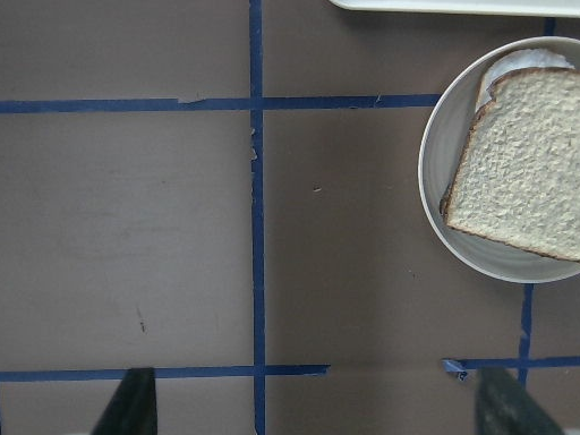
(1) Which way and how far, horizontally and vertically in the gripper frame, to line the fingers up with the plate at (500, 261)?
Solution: right by 7.2 inches, then down by 1.3 inches
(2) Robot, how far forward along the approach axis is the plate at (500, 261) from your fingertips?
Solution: ~11.4 inches
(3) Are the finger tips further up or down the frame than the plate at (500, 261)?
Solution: down
